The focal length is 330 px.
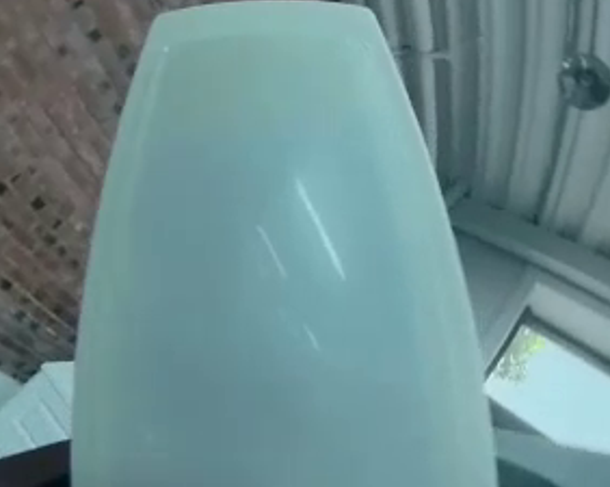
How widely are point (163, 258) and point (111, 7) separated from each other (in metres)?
1.126

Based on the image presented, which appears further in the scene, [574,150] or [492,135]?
[492,135]

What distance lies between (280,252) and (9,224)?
46.50 inches

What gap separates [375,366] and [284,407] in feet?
0.063

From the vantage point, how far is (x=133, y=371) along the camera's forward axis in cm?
5.7

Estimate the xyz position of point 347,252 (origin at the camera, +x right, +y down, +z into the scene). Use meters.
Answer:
(0.009, 0.002, 0.069)

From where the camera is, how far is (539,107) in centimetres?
134.3

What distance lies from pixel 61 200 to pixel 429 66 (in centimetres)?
150.7

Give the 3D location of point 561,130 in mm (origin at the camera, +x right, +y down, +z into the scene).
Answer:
(1251, -544, 1340)

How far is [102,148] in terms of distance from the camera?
3.048ft

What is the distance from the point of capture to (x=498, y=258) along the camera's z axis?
1.782 m

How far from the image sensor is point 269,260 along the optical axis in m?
0.067

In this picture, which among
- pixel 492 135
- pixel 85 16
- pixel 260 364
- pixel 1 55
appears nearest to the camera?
pixel 260 364

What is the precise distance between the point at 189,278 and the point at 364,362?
0.039m

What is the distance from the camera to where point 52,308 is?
39.58 inches

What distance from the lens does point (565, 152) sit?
1360mm

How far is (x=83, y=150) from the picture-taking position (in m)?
0.888

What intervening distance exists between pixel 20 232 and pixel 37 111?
39.4cm

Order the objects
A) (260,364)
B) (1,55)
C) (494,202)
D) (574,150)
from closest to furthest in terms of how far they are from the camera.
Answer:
(260,364) < (1,55) < (574,150) < (494,202)

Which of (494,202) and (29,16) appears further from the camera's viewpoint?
(494,202)

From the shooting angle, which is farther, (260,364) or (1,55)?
(1,55)

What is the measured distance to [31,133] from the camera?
0.752m

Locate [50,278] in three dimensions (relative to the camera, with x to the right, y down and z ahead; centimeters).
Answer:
(-90.1, 12.3, 96.3)
